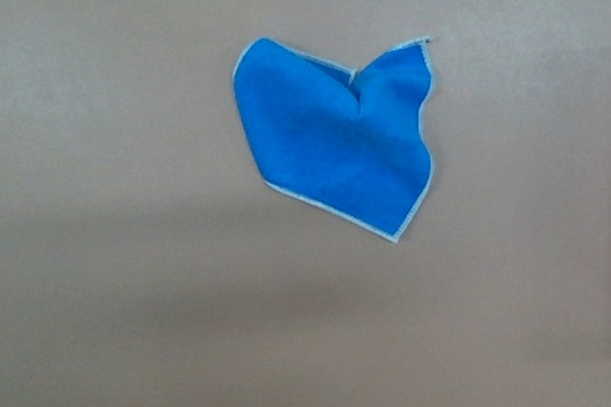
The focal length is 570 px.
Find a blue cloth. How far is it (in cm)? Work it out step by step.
Pixel: (335, 132)
Edge pixels: (247, 139), (421, 140)
Size in pixels = √((421 - 247)² + (140 - 139)²) = 174 px
Actual size ≈ 17.8 cm
Depth = focal length · actual size / size in pixels = 570 · 17.8 / 174 = 58.3 cm
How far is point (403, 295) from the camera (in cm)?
63.2
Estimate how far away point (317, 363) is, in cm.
65.2
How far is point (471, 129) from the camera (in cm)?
59.3
